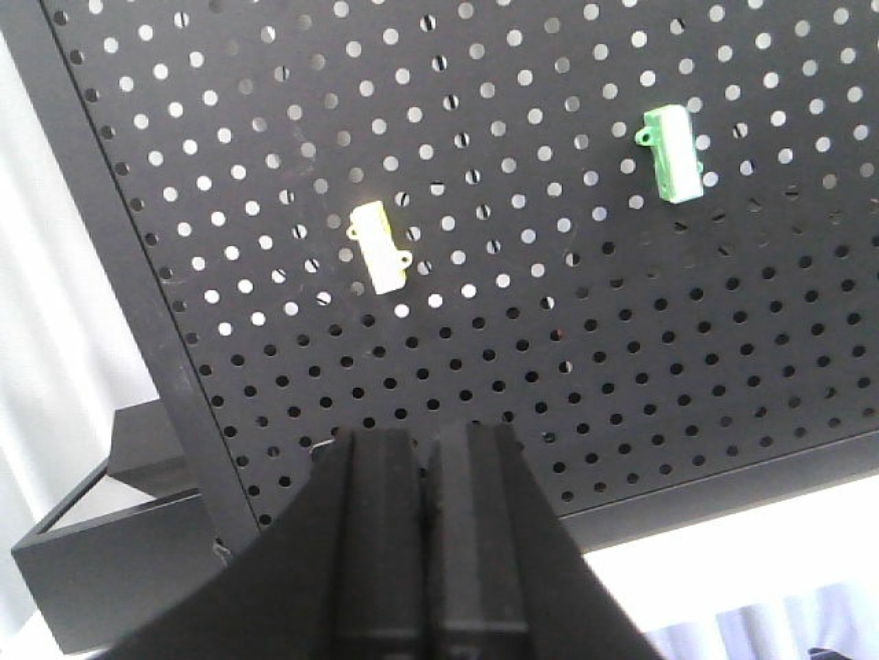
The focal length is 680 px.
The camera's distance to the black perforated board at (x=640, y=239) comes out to 11.4 inches.
